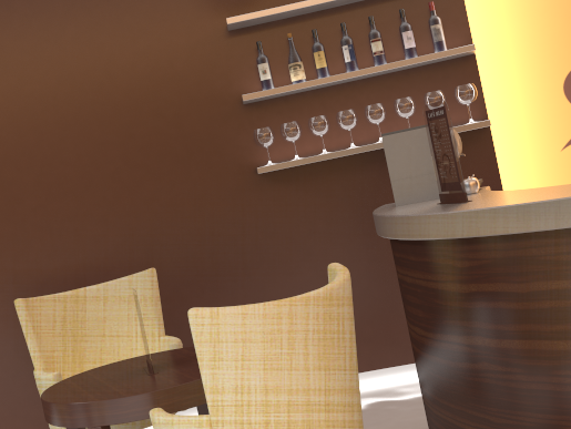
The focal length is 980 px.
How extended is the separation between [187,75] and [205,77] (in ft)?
0.35

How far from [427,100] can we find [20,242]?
2465 mm

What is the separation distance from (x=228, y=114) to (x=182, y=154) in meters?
0.36

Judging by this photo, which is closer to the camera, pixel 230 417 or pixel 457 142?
pixel 230 417

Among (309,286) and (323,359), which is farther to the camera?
(309,286)

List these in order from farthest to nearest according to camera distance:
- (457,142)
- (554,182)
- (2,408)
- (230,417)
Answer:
(554,182) → (2,408) → (457,142) → (230,417)

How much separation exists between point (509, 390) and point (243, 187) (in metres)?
2.55

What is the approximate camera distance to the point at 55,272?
565 cm

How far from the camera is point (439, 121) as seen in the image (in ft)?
13.2

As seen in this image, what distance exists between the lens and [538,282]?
3458 mm

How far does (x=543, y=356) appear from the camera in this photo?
138 inches

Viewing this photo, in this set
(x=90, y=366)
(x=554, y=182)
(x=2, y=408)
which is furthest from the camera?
(x=554, y=182)

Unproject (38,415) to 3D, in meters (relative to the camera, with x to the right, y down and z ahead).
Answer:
(-1.43, 1.17, 5.62)

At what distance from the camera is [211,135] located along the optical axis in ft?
19.1

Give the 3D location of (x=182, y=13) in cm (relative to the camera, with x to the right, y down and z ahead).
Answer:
(-61, -119, 578)

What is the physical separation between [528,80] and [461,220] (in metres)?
3.06

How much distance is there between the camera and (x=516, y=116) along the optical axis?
6.45 meters

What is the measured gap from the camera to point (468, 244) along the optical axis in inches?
145

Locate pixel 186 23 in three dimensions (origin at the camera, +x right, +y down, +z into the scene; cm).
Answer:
(-58, -113, 578)

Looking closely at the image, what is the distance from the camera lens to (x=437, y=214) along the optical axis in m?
3.71

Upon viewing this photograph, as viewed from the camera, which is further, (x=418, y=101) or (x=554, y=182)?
(x=554, y=182)

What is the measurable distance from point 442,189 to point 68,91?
253 centimetres

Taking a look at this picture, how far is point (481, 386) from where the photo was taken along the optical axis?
378cm
